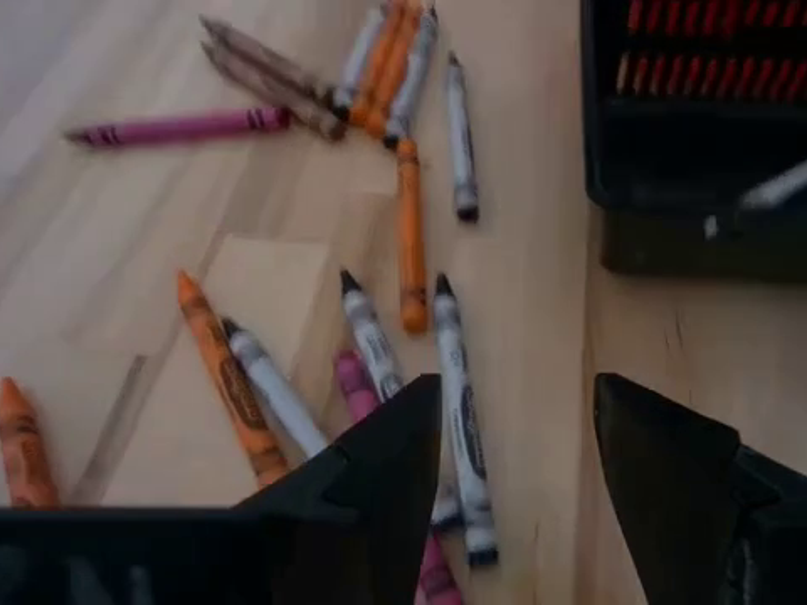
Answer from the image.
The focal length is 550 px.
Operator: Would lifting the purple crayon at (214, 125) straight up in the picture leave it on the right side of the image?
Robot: no
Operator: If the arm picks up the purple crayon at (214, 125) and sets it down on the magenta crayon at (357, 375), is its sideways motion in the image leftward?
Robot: no
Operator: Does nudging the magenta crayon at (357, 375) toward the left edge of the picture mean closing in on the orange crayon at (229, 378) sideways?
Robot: yes
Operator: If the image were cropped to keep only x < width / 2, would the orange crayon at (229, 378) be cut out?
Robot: no
